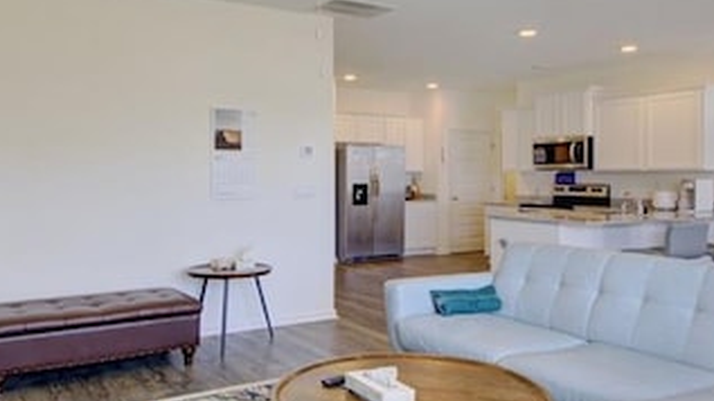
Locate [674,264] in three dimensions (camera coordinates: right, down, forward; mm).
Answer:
(1449, 297, 3141)

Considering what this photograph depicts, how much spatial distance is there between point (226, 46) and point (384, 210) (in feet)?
16.2

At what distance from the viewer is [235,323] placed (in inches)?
202

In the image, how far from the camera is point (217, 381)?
3918 mm

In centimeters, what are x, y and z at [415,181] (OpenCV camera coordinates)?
(90, -30, 1063)

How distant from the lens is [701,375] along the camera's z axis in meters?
2.69

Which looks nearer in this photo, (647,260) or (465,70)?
(647,260)

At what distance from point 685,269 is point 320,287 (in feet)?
10.3

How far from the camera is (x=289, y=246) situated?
214 inches

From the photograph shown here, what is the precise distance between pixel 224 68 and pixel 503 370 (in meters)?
3.36

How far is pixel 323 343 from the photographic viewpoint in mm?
4821

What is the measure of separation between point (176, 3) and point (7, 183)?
69.2 inches

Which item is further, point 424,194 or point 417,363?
point 424,194

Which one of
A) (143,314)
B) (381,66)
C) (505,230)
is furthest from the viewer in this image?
(381,66)

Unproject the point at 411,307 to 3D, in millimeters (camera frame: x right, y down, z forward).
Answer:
(284, 584, 3625)

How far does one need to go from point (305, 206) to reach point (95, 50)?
2.03 m

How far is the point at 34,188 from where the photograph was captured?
4280mm

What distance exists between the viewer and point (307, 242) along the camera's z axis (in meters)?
5.53

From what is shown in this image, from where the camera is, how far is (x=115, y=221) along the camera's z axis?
4.60 metres

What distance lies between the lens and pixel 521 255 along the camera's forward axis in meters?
3.82

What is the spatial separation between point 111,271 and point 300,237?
157 cm

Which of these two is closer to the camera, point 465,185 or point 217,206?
point 217,206

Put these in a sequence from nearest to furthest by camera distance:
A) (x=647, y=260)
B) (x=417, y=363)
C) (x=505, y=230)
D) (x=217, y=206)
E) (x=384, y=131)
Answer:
(x=417, y=363), (x=647, y=260), (x=217, y=206), (x=505, y=230), (x=384, y=131)
